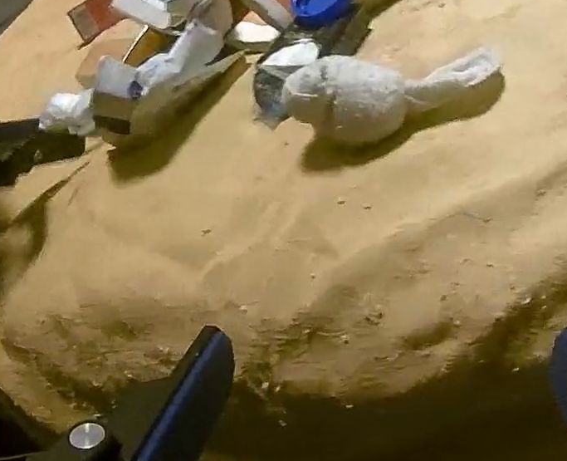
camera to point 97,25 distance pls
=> 446 millimetres
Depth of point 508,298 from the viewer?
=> 150 millimetres
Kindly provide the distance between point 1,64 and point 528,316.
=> 664 millimetres
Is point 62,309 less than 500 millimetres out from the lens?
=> Yes
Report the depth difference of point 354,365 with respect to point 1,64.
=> -398 millimetres
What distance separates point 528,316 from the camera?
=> 147 millimetres
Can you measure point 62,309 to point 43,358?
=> 32 millimetres
